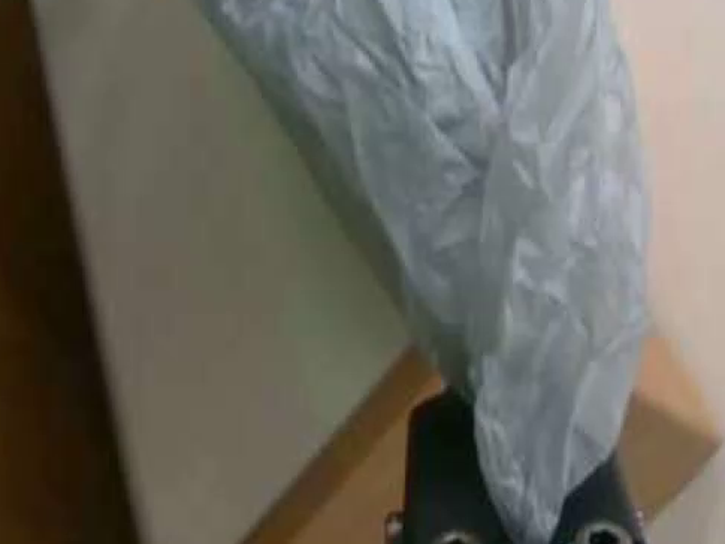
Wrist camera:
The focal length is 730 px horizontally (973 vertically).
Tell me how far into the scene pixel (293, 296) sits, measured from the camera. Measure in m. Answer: 0.267
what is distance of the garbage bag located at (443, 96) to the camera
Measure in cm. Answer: 12.0
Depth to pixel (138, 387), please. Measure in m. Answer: 0.324
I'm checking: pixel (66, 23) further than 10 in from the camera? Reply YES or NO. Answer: YES
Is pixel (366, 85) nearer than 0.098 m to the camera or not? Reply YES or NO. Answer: NO
